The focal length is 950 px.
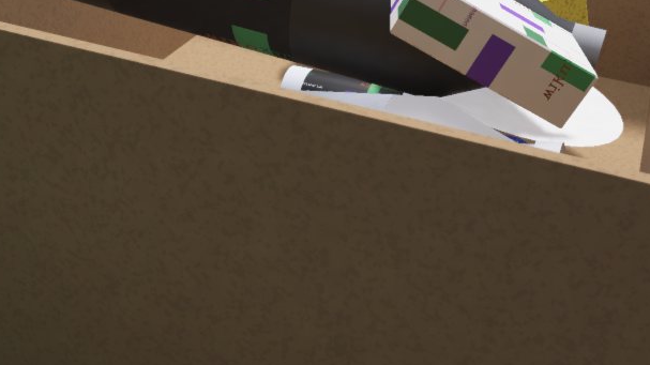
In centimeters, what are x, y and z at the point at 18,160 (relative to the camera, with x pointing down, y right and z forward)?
(-0.7, -10.0, 30.4)

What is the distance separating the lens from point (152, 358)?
326 millimetres

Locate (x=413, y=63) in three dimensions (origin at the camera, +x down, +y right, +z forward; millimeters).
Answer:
(-61, 46, 486)

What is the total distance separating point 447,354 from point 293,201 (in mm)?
64

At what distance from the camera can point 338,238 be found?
0.275 metres

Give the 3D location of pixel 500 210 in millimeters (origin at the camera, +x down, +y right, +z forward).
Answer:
(7, 46, 252)

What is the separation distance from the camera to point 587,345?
26.3 centimetres

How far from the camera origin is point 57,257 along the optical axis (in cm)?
31.9

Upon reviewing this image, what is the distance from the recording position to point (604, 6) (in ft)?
2.658

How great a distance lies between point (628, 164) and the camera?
70.4cm

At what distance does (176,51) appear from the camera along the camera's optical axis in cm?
80.9

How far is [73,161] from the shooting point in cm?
29.6

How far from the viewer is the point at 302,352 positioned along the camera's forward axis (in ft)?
0.986
